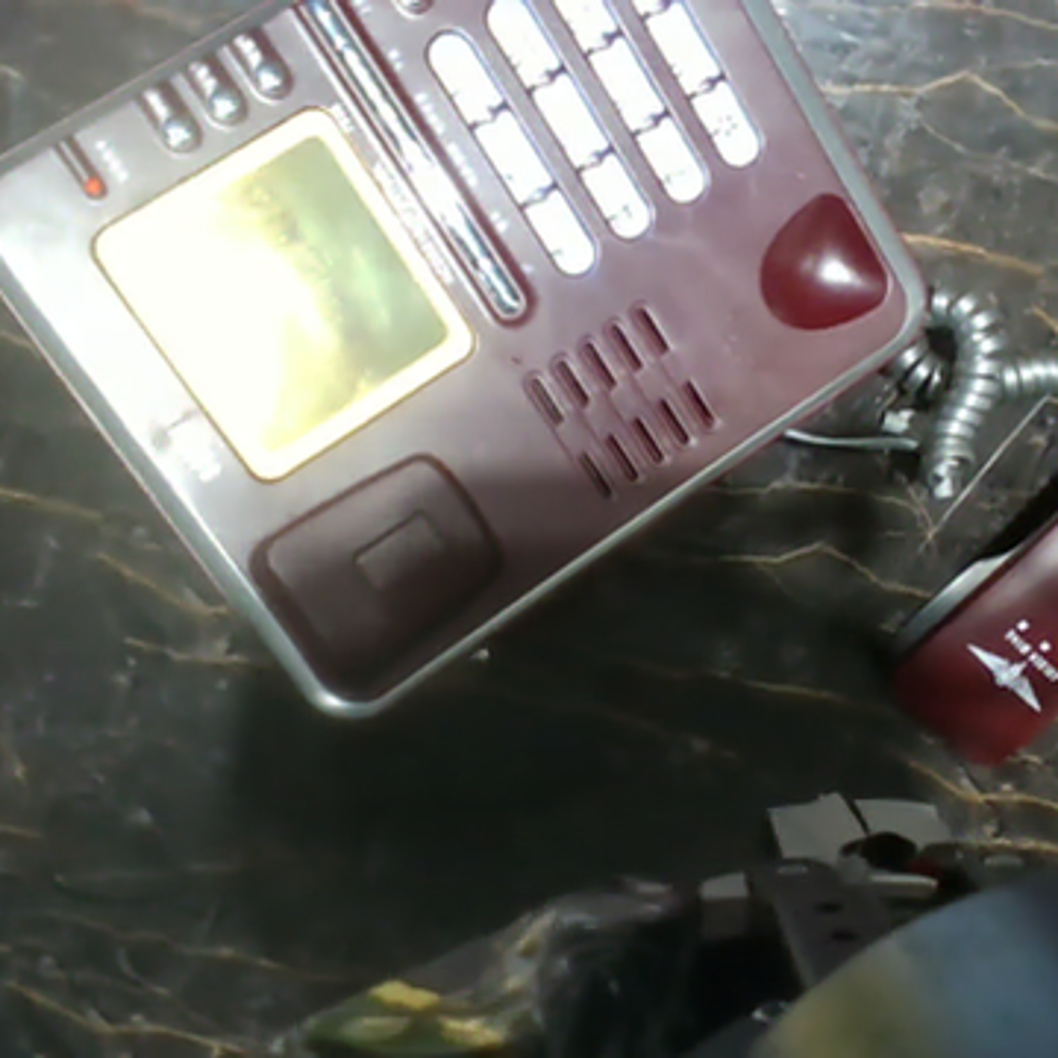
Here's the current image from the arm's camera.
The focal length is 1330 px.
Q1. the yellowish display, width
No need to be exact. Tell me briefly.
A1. The true width of the yellowish display is 7 cm.

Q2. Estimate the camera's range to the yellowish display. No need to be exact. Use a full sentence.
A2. The estimated depth of the yellowish display from the camera is 34 cm.

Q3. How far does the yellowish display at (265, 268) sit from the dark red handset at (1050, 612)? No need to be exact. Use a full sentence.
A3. Measured point to point, the dark red handset at (1050, 612) and the yellowish display at (265, 268) are 24 cm apart.

